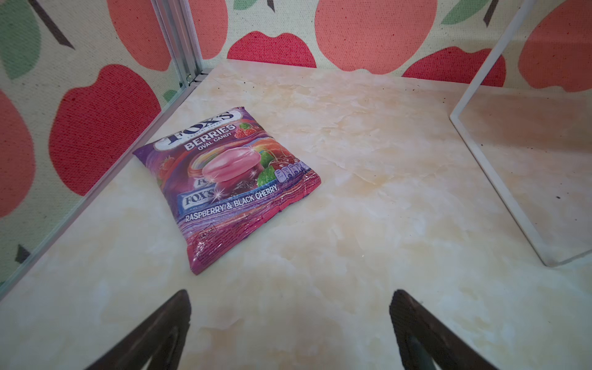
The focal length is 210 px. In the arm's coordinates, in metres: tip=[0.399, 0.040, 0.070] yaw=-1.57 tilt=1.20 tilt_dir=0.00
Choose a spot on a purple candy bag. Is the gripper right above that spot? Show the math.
Purple candy bag: at (229, 179)
Where the gripper would land: (290, 326)
Gap right in the picture ≈ -0.051 m
Gap up in the picture ≈ 0.095 m
Picture right, in the arm's axes = (cos(yaw), sin(yaw)) = (cos(-1.57), sin(-1.57)) = (0.001, -1.000)
Picture up, in the arm's axes = (-sin(yaw), cos(yaw)) = (1.000, 0.001)
Move = gap right × picture right + gap up × picture up = -0.051 × (0.001, -1.000) + 0.095 × (1.000, 0.001) = (0.095, 0.051) m
Goal = tip + move = (0.399, 0.040) + (0.095, 0.051) = (0.494, 0.091) m
Length of the move = √(0.095² + 0.051²) = 0.108 m
Lined up (within 0.02 m)? 0.108 ≥ 0.02, so no
